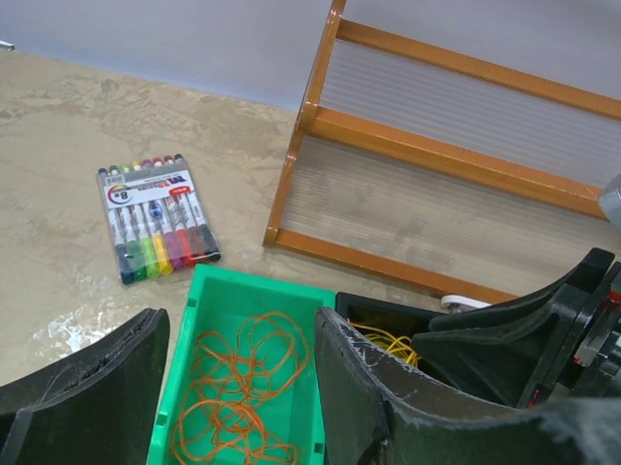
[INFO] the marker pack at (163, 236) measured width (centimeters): 9.6
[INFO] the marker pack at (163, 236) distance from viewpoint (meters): 0.443
